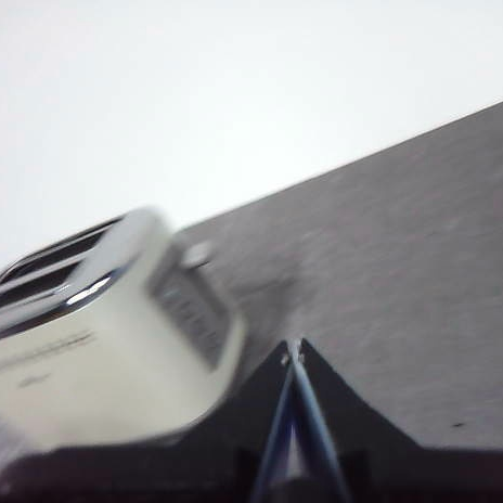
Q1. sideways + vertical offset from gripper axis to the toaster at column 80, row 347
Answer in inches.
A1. 6.6 to the left; 5.3 down

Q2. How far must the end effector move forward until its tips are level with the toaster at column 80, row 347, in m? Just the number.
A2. 0.232

